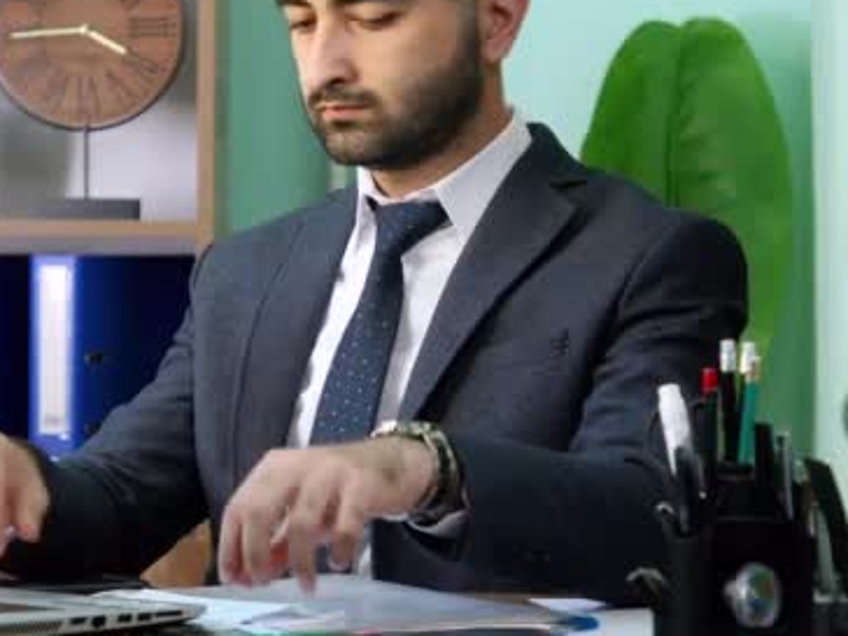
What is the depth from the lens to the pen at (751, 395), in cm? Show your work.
Edge pixels: (751, 341), (747, 465)
True size across the line of sight ≈ 7.8 cm
Size in pixels = √((751 − 747)² + (465 − 341)²) = 124 px
Focal length ≈ 3150 px
Distance = focal length × true size ÷ size in pixels = 3150 × 7.8 ÷ 124 = 198.1 cm
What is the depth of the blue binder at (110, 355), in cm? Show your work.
Edge pixels: (60, 254), (60, 455)
True size across the line of sight ≈ 21.8 cm
Size in pixels = 455 − 254 = 201 px
Distance = focal length × true size ÷ size in pixels = 3150 × 21.8 ÷ 201 = 341.6 cm
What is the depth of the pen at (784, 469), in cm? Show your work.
Edge pixels: (782, 431), (790, 519)
True size across the line of sight ≈ 5.4 cm
Size in pixels = √((790 − 782)² + (519 − 431)²) = 88 px
Distance = focal length × true size ÷ size in pixels = 3150 × 5.4 ÷ 88 = 193.3 cm
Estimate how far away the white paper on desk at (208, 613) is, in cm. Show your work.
Edge pixels: (98, 593), (281, 612)
True size across the line of sight ≈ 13.3 cm
Size in pixels = √((281 − 98)² + (612 − 593)²) = 184 px
Distance = focal length × true size ÷ size in pixels = 3150 × 13.3 ÷ 184 = 227.7 cm
